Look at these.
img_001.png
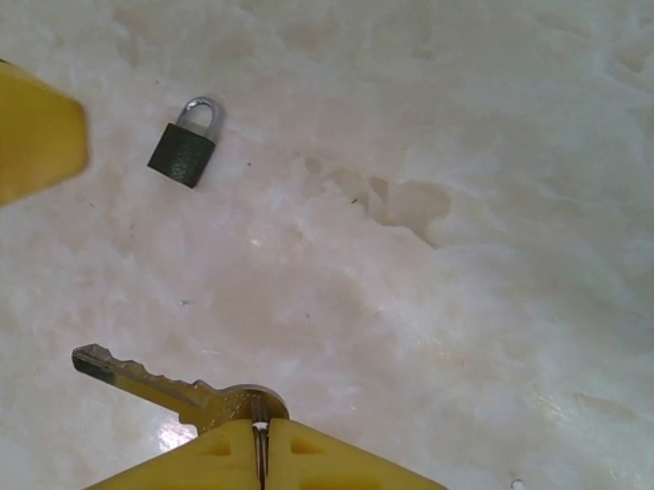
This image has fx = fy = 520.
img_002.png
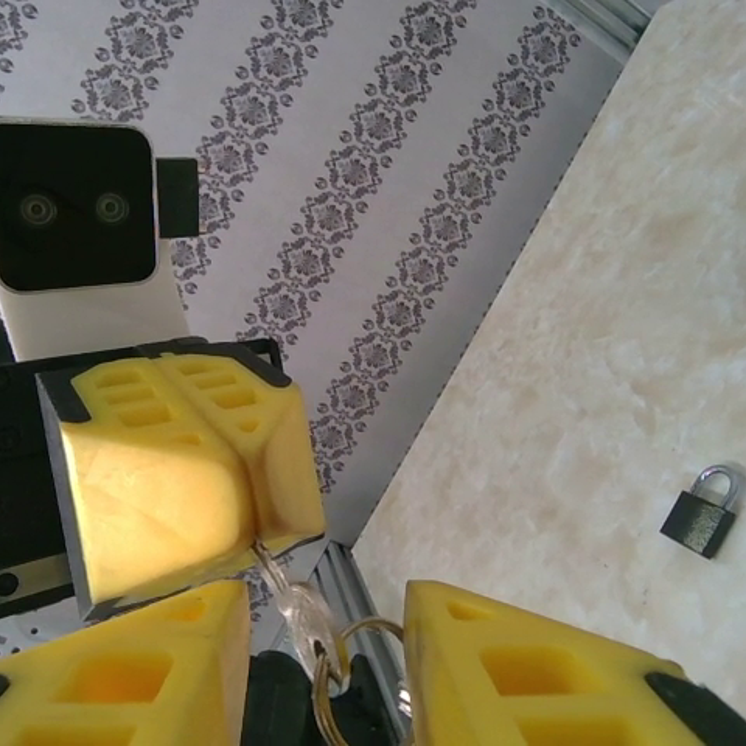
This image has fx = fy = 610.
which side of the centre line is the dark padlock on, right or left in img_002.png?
right
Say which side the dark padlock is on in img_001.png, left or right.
left
